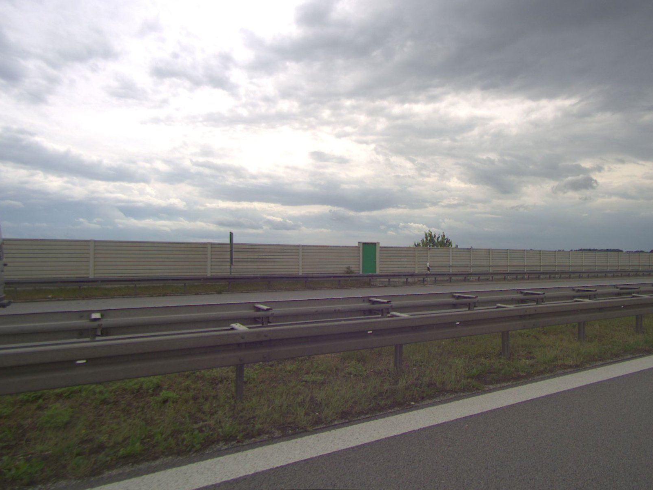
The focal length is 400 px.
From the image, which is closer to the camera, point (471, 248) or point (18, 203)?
point (18, 203)

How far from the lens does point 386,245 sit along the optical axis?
980 inches

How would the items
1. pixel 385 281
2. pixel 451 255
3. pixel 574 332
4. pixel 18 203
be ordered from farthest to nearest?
pixel 451 255 > pixel 385 281 > pixel 18 203 > pixel 574 332

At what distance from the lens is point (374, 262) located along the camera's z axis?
80.8 ft

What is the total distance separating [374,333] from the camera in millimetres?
4310

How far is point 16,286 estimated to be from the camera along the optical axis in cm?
856

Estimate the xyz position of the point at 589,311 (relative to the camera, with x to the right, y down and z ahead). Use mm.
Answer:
(4146, 1013, 6377)

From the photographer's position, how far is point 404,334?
4.52m

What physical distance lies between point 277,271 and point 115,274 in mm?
12229

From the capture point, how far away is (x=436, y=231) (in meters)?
33.4

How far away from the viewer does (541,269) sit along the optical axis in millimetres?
30212

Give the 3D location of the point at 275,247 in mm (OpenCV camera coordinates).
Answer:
(-2758, 115, 21517)

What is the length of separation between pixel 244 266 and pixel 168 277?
4319mm

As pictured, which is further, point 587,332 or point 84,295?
point 84,295

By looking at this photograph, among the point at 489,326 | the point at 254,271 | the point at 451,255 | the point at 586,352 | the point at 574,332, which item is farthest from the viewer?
the point at 451,255

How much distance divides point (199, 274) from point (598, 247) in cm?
3574

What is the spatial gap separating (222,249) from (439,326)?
54.6 ft

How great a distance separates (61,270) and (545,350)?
9.72 m

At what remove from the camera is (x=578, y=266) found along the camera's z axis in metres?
34.9

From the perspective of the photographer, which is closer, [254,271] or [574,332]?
[574,332]

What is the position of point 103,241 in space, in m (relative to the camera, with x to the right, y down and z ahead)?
(-5.30, -0.09, 9.50)

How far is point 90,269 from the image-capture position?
9291mm

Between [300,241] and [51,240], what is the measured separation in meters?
14.1
